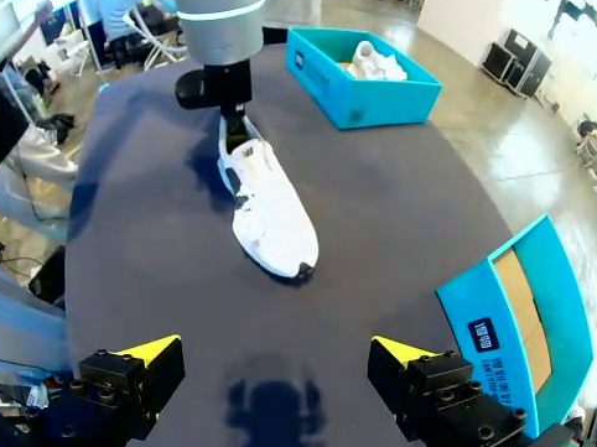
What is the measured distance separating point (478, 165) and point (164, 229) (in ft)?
7.757

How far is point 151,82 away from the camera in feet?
2.212

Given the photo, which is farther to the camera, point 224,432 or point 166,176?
point 166,176

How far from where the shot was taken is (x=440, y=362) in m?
0.076

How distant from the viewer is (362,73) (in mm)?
682

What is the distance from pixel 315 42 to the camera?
0.695 meters

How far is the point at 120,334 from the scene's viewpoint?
310 millimetres

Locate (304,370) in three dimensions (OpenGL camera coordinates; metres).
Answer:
(0.011, -0.206, -0.324)

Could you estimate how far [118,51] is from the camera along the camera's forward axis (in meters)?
2.259

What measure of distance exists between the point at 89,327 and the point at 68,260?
15.2 cm

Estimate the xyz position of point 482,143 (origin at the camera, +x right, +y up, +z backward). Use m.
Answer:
(1.839, 0.838, -2.037)

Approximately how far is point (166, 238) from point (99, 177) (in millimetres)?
266

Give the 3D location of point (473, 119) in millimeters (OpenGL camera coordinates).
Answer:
(1953, 1189, -2247)

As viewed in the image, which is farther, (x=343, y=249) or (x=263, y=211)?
(x=343, y=249)

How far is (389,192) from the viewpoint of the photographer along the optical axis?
0.505 m

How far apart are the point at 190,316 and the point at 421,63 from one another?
3908 mm

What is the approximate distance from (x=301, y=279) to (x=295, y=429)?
0.229 meters

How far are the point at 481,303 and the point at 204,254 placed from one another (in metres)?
0.438

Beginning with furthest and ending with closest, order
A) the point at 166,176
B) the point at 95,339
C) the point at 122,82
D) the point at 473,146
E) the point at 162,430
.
the point at 473,146 → the point at 122,82 → the point at 166,176 → the point at 95,339 → the point at 162,430

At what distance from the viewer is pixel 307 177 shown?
0.499 metres

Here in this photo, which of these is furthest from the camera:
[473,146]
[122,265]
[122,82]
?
[473,146]

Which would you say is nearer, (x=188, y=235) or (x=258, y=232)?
(x=258, y=232)

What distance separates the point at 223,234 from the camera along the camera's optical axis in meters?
0.419
